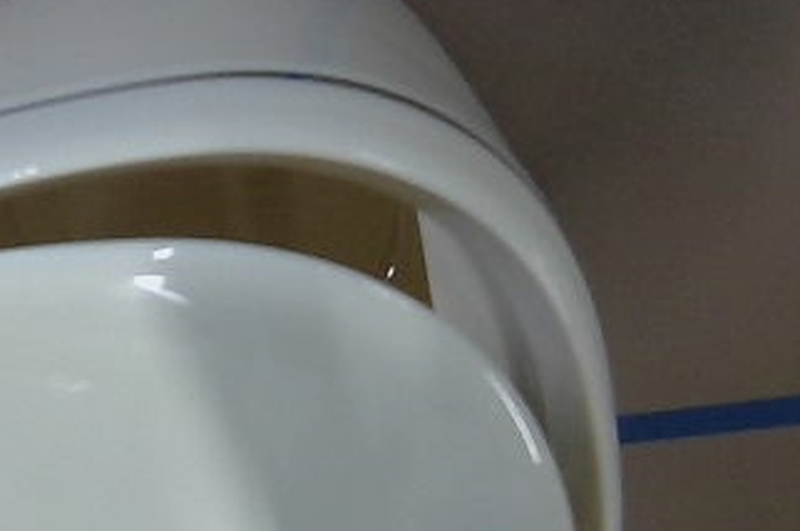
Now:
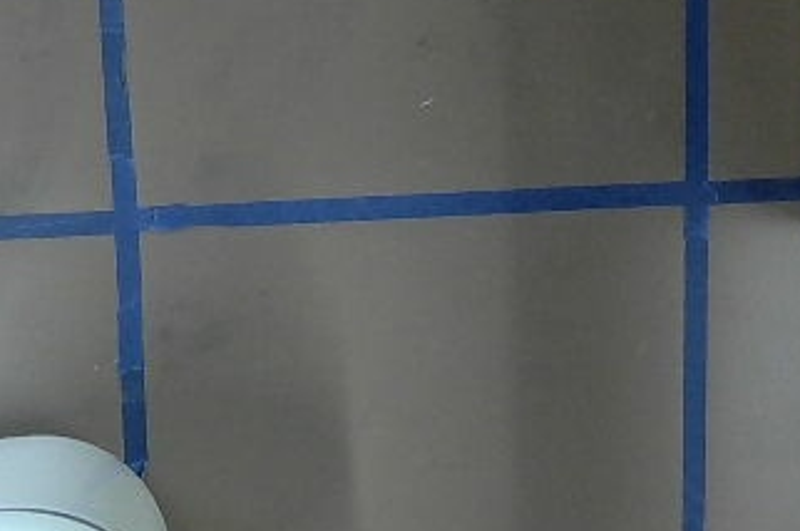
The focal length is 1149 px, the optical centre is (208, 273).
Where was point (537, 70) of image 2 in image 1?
out of view
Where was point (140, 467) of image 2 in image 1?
out of view
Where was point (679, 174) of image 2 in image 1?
out of view
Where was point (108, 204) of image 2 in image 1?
out of view
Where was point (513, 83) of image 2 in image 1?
out of view
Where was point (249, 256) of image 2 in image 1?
out of view
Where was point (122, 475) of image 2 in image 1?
out of view
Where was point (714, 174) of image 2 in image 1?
out of view
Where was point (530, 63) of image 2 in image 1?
out of view
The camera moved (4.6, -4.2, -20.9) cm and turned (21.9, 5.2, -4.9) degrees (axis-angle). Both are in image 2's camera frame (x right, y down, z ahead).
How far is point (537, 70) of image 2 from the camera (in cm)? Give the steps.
In image 1: out of view, so can't triangulate
Depth by eye ≈ 46.3 cm
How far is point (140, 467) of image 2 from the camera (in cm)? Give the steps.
In image 1: out of view, so can't triangulate
Depth by eye ≈ 47.6 cm
